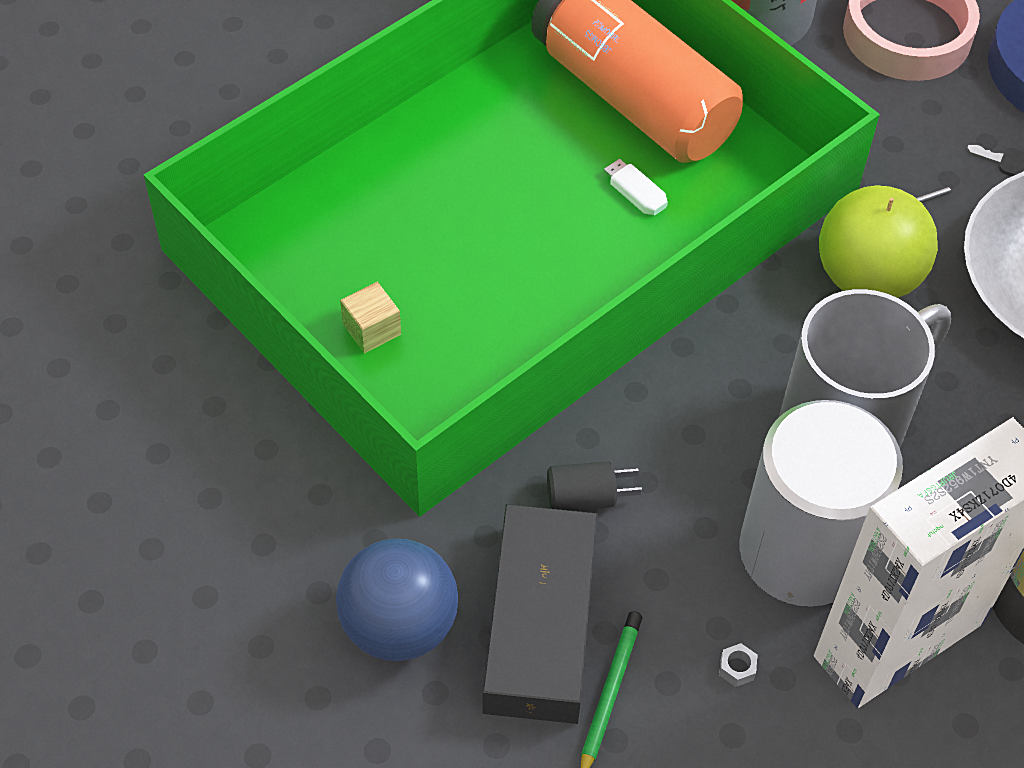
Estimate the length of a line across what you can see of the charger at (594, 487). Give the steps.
Actual size ≈ 2.6 cm
Opposite edges: (592, 463), (596, 507)
Size in the image = √((596 - 592)² + (507 - 463)²) = 44 px
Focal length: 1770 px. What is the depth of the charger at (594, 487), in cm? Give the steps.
Distance = focal length × actual size / size in the image = 1770 × 2.6 / 44 = 104.6 cm
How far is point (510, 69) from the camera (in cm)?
122.8
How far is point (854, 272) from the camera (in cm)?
108.7
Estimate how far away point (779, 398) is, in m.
1.08
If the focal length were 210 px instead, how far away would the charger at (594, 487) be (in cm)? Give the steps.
Distance = focal length × actual size / size in the image = 210 × 2.6 / 44 = 12.4 cm
